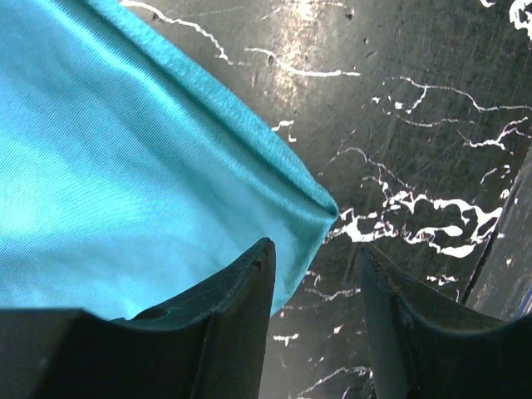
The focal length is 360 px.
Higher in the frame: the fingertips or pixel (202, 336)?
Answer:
the fingertips
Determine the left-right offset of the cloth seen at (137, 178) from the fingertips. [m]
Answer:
left 0.076 m
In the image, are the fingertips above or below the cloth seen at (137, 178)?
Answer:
below
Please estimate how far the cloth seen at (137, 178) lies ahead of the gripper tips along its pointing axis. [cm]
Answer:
approx. 2.4 cm
